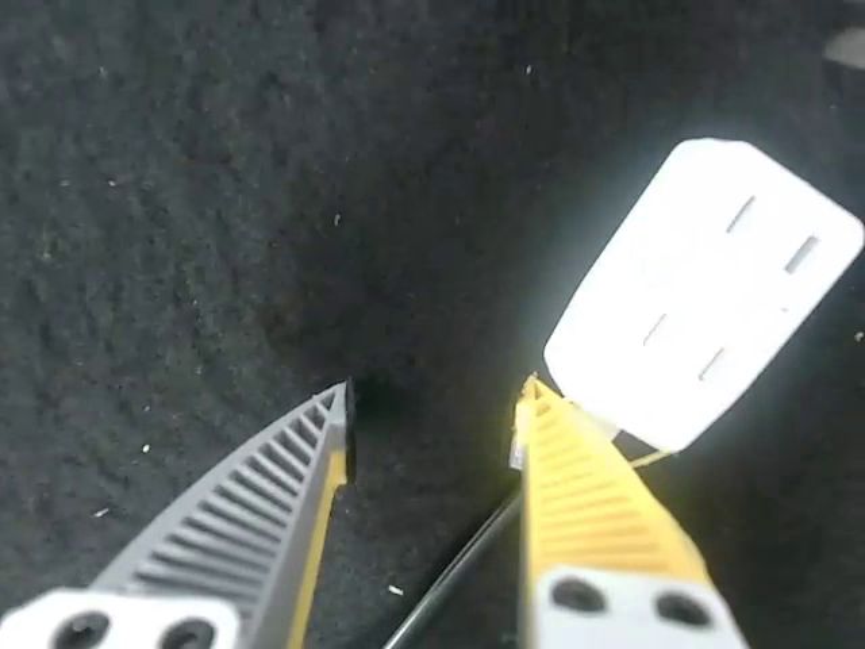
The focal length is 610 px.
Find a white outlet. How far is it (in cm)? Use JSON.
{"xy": [731, 249], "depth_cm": 11.2}
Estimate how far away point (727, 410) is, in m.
0.131
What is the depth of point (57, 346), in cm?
12.6
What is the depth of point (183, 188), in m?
0.121
